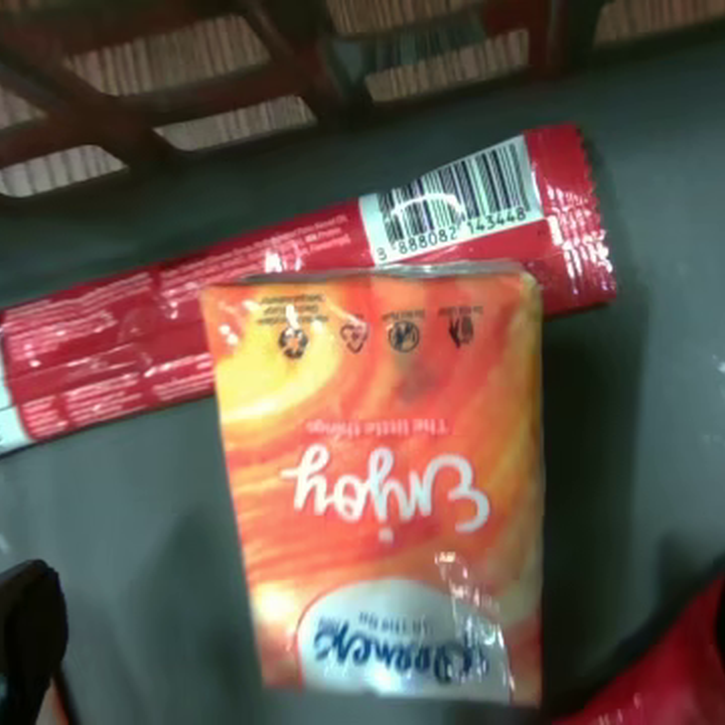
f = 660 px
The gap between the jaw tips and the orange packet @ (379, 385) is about three centimetres.
